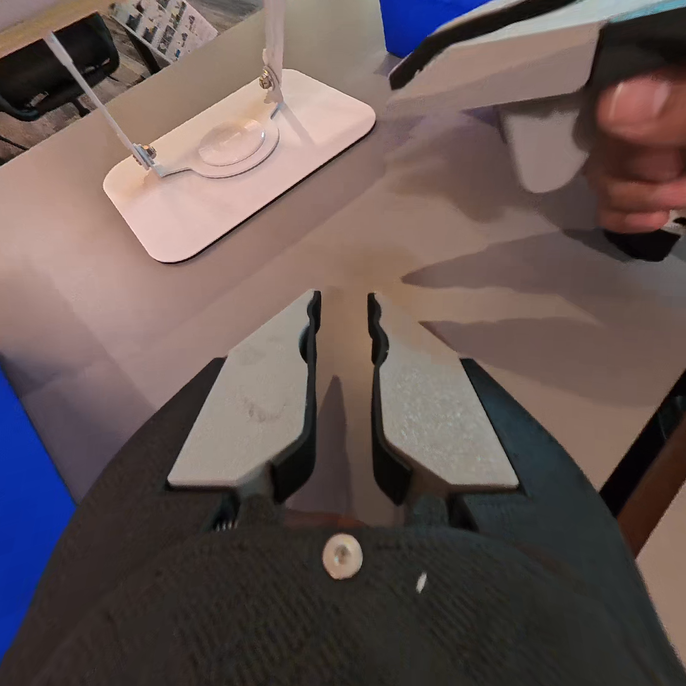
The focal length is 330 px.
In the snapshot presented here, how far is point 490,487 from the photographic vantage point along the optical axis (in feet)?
0.21

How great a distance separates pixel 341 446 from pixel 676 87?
180 mm

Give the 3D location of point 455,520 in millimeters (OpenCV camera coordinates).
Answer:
(22, 34, 65)

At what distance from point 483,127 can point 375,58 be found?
6.25 inches

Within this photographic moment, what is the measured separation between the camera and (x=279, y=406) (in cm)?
8.1

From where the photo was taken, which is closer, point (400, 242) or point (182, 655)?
point (182, 655)

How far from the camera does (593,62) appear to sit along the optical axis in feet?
0.30

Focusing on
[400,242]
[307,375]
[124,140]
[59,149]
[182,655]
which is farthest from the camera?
[59,149]

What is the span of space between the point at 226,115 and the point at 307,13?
0.715 feet

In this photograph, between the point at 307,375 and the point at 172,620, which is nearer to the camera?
the point at 172,620

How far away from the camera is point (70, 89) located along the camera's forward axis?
1.29 meters

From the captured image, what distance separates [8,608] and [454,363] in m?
0.16

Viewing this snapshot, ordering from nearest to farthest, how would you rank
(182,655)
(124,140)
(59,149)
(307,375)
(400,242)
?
(182,655)
(307,375)
(400,242)
(124,140)
(59,149)

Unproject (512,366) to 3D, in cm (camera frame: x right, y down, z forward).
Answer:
(8.9, 1.2, 17.4)

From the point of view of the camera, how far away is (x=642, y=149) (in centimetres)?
12.5

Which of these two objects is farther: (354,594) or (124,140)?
(124,140)

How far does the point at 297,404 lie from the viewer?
81 mm

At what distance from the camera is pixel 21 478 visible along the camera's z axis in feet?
0.55

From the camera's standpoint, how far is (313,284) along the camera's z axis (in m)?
0.22

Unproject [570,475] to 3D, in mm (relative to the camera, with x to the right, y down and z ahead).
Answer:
(45, 26, 66)

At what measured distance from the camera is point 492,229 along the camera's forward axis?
0.694 feet

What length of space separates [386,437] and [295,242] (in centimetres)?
19.3

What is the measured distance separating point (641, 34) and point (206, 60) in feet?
1.54
